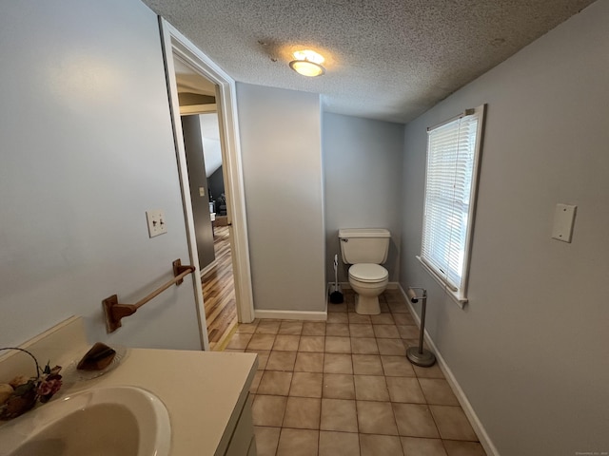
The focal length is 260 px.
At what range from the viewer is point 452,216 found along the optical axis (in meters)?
1.69

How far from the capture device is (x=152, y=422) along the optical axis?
1.94 feet

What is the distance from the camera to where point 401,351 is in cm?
205

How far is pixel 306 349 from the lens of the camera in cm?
212

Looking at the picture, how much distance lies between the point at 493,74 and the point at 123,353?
1.89 m

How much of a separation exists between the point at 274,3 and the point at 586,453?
1.81 metres

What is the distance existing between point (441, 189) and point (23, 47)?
2.07m

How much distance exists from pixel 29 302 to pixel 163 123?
86cm

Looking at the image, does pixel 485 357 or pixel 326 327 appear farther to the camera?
pixel 326 327

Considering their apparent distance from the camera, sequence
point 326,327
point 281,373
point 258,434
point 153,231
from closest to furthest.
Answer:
1. point 153,231
2. point 258,434
3. point 281,373
4. point 326,327

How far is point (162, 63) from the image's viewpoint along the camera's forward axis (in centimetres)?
120

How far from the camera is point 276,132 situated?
7.07 feet

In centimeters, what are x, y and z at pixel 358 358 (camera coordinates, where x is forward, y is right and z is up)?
(200, 41, -100)

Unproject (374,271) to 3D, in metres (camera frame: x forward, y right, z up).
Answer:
(2.51, 0.67, -0.41)

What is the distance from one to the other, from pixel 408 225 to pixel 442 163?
94 centimetres

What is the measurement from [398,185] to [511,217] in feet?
5.84

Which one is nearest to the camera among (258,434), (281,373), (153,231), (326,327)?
(153,231)

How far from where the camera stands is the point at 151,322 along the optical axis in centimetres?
114

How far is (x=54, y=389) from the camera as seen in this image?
2.06ft

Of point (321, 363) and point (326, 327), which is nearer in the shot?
point (321, 363)

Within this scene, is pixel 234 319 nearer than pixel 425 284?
No

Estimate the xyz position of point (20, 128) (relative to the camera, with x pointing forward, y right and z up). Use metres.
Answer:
(0.66, -0.72, 0.25)

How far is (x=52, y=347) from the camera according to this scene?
0.73m
